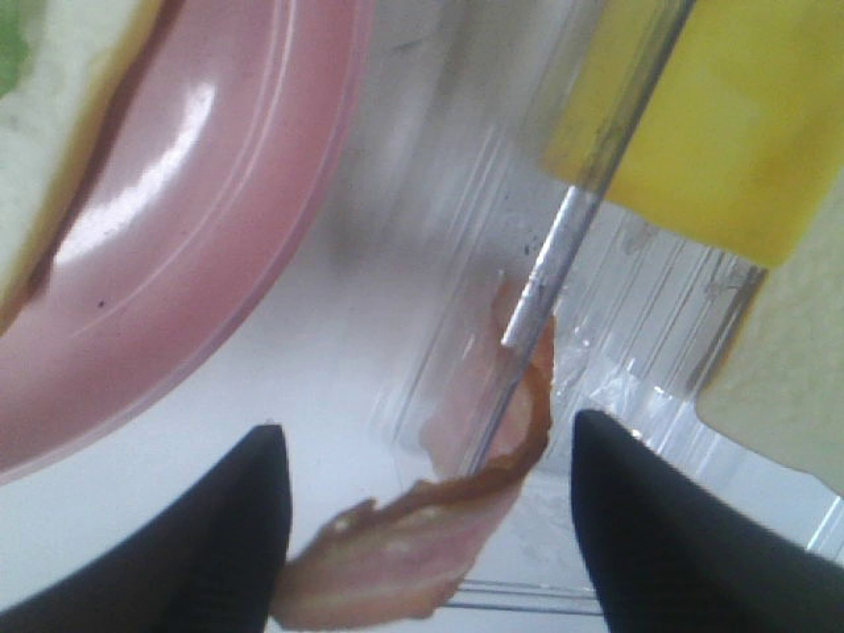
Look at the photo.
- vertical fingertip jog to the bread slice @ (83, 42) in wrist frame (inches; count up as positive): +2.8
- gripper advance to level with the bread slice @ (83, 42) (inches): 1.1
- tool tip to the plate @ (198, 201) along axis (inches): 1.7
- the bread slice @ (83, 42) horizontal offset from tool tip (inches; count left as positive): +2.4
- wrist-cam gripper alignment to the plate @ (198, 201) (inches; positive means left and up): +1.9, +1.5
